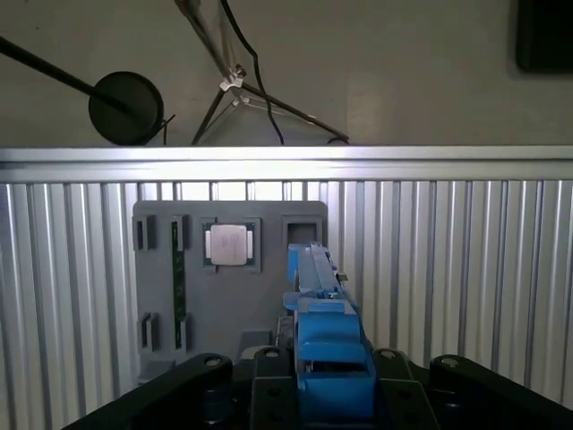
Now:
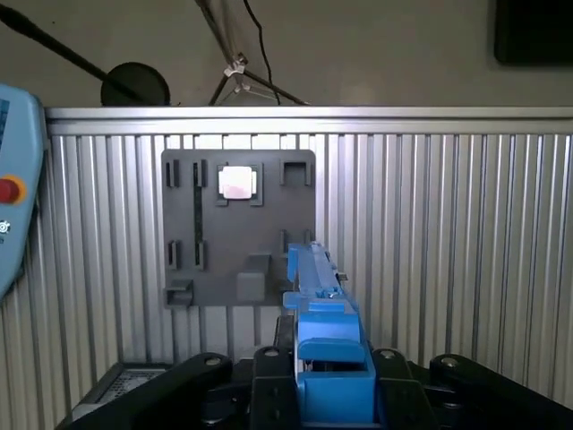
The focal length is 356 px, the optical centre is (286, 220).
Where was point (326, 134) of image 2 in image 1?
[340, 181]
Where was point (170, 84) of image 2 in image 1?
[163, 95]
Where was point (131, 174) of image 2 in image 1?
[96, 231]
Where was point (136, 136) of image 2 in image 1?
[102, 184]
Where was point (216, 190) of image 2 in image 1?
[202, 253]
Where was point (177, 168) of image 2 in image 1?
[153, 227]
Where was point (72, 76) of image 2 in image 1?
[57, 86]
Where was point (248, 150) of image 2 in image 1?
[243, 202]
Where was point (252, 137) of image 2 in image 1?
[247, 185]
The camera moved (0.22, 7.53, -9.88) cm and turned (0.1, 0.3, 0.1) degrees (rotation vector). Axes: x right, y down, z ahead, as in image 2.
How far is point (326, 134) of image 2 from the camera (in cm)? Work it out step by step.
Same point in image 1: (340, 181)
Lens distortion: small
Corrected for the turn = (340, 181) rotated by (-0.1, -0.3, -0.1) degrees = (338, 182)
Disparity in y = 182 - 134 = 48 px
Pixels from centre = 182 - 220 = -38 px
Depth = (focal length × move down - pixels from centre × move ahead) / disparity = (356 × 7.53 - (-38) × (-9.88)) / 48 = (2680.68 - 375.44) / 48 = 2305.24 / 48 = 48.0 cm
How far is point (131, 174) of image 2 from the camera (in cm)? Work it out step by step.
Same point in image 1: (96, 231)
Lens distortion: small
Corrected for the turn = (96, 231) rotated by (-0.1, -0.3, -0.1) degrees = (94, 232)
Disparity in y = 232 - 174 = 58 px
Pixels from centre = 232 - 220 = 12 px
Depth = (focal length × move down - pixels from centre × move ahead) / disparity = (356 × 7.53 - 12 × (-9.88)) / 58 = (2680.68 - (-118.56)) / 58 = 2799.24 / 58 = 48.3 cm
